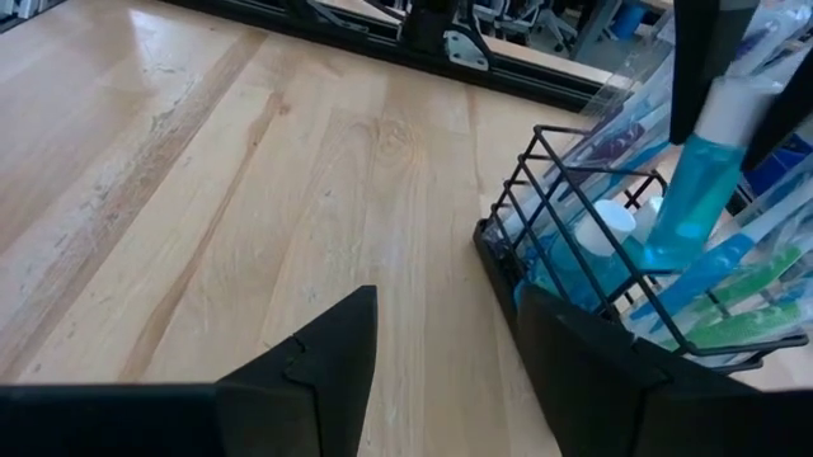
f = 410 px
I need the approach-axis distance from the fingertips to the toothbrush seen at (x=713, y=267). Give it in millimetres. 57 millimetres
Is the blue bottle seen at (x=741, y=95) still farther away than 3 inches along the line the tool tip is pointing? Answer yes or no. no
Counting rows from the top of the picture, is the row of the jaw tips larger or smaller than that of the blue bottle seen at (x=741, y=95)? larger
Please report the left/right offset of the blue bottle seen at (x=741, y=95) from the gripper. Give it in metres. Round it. right: 0.11 metres
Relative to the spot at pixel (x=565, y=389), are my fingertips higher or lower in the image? higher
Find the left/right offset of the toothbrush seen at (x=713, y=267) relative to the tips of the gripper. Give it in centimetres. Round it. right: 12 centimetres
